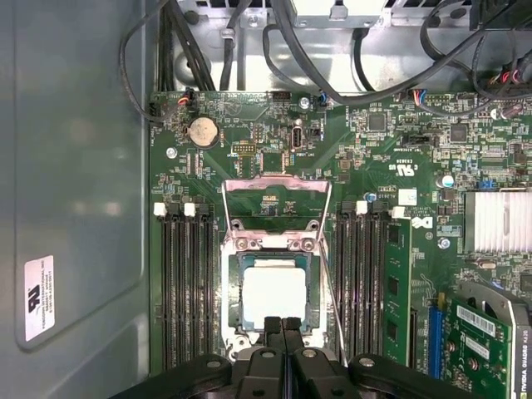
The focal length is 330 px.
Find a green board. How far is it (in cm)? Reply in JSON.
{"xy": [388, 150], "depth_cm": 23.3}
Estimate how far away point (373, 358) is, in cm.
10.8
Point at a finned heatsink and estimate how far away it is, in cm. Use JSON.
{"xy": [497, 216], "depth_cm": 22.4}
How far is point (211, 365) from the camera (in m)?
0.104
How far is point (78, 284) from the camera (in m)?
0.155
